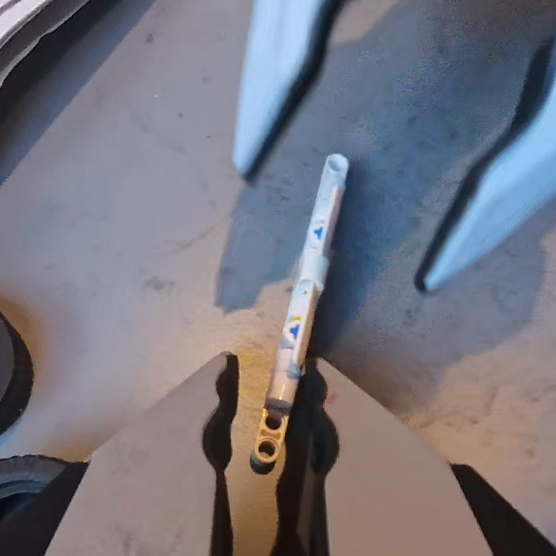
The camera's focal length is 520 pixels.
Please give distance of the lego beam at x=302, y=308 from the counter at x=123, y=221. About 7 centimetres, straight-line.
Please give distance of the spot at x=233, y=105 from the spot at x=384, y=241. About 7 centimetres, straight-line.
Please give distance of the spot at x=164, y=326 from the spot at x=527, y=250. About 13 centimetres, straight-line.
Please give distance of the spot at x=23, y=488 from the spot at x=158, y=528. About 6 centimetres, straight-line.
Please report the distance between the lens and the counter at x=123, y=221. Close to 17 centimetres.
Please verify whether the lens is less than 40 centimetres from the spot at x=527, y=250. True or false? True
Tell me the distance from the viewpoint to the lego beam at x=302, y=308. About 14 centimetres.
Which has the lower depth value, the spot at x=164, y=326 or the spot at x=158, y=528? The spot at x=158, y=528 sits closer.
